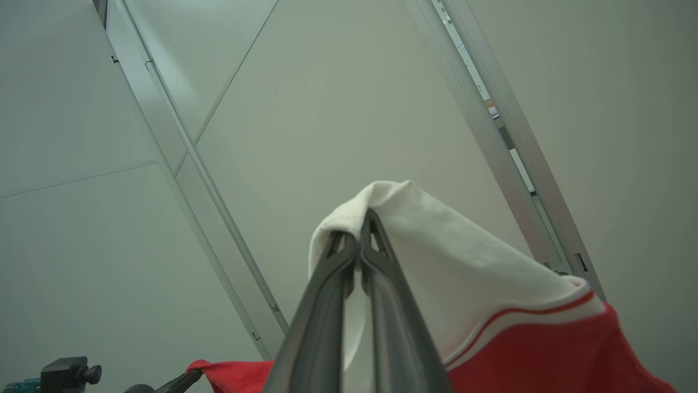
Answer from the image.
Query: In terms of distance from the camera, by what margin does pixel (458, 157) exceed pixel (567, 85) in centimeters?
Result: About 11.2 centimeters.
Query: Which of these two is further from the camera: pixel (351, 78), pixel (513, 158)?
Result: Pixel (351, 78).
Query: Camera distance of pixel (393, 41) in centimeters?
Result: About 46.1 centimeters.
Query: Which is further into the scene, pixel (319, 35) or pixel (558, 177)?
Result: Pixel (319, 35).
